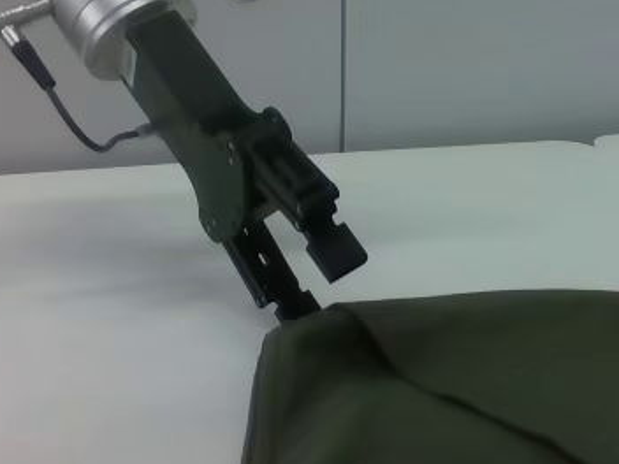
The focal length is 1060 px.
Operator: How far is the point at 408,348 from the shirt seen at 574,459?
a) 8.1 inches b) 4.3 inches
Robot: b
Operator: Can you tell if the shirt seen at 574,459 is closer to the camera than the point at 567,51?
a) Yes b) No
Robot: a
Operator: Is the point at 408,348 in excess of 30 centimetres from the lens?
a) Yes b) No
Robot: a
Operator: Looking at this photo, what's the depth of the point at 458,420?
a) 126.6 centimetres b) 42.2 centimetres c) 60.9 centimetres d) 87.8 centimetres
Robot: b
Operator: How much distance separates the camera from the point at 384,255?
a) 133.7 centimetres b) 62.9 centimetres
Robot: b
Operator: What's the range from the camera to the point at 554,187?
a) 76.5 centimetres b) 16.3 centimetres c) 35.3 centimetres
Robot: a
